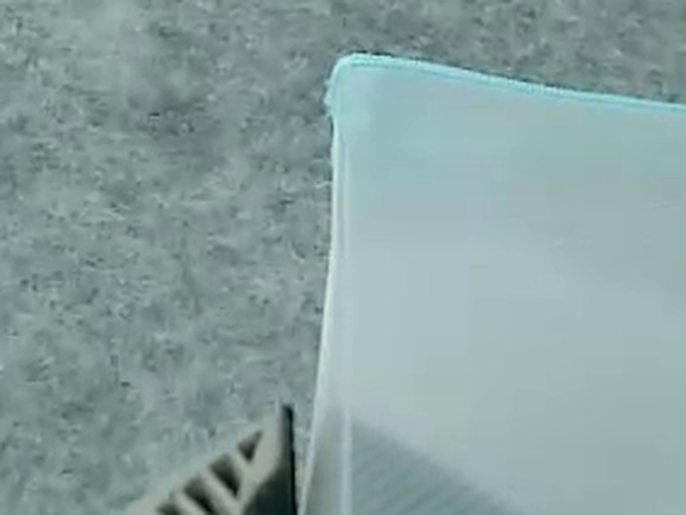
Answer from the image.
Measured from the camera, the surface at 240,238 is 25.1 centimetres away.
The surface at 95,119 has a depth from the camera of 26.5 centimetres.
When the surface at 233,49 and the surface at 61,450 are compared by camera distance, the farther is the surface at 233,49.
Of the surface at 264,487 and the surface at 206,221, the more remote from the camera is the surface at 206,221.
